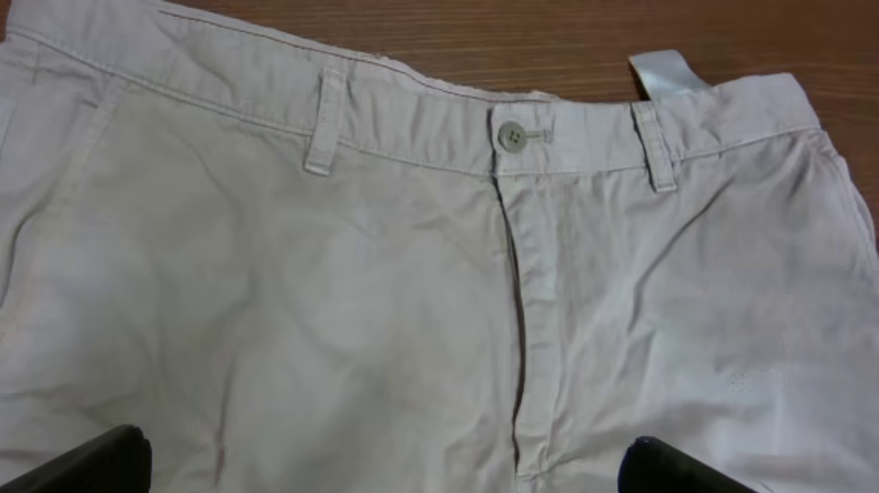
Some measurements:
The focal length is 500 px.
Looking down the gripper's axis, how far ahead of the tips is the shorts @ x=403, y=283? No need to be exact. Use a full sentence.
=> The forward distance from the fingertips along the approach axis to the shorts @ x=403, y=283 is 16 centimetres.
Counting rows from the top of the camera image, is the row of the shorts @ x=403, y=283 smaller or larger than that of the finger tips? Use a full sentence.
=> The row number is smaller for the shorts @ x=403, y=283.
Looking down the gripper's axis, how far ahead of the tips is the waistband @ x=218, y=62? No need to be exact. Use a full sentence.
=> The forward distance from the fingertips along the approach axis to the waistband @ x=218, y=62 is 21 centimetres.
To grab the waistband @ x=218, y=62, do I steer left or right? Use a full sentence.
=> To bring the tool in line with the waistband @ x=218, y=62, nudge it left.
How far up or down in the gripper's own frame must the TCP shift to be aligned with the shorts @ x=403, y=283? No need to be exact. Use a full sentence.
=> The TCP, moving up or down in the tool frame to center on the shorts @ x=403, y=283, needs to go 4 centimetres down.
